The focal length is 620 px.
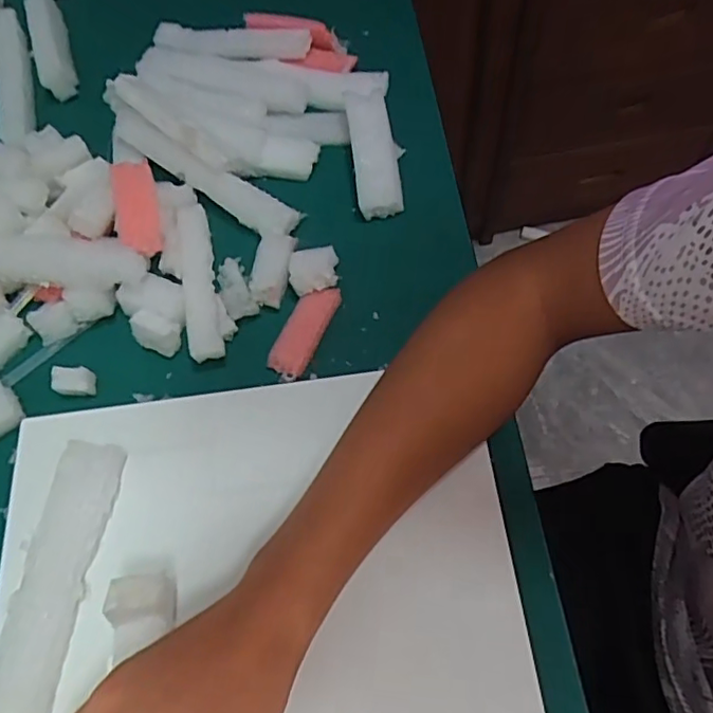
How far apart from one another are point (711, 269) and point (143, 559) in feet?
1.114

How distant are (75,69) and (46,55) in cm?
2.4

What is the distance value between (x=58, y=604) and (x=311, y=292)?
0.242 metres

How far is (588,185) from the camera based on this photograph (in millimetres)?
1144

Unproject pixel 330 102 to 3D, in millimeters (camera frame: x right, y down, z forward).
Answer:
(-21, -208, 503)

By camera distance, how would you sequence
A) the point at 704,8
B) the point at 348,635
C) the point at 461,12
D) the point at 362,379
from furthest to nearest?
1. the point at 461,12
2. the point at 704,8
3. the point at 362,379
4. the point at 348,635

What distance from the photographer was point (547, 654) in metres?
0.342

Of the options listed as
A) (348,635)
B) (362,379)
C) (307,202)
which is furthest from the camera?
(307,202)

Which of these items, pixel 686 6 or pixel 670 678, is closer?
pixel 670 678

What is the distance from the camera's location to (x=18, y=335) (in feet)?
1.445

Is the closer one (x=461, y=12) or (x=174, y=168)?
(x=174, y=168)

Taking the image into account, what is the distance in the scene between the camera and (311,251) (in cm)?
43.9

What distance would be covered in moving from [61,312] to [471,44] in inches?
34.05

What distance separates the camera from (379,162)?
464mm

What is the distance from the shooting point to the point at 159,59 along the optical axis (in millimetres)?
511

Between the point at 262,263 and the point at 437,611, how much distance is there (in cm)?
25.0

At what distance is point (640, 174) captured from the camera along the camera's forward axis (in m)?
1.123

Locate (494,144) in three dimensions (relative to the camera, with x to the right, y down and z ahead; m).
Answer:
(0.239, -0.367, 1.062)

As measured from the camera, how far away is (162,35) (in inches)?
21.17

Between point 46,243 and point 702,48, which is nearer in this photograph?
point 46,243

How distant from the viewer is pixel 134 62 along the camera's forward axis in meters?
0.515

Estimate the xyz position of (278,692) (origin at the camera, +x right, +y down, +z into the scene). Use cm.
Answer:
(-3.5, 14.9, 28.1)

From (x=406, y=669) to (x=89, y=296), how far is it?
1.023 ft
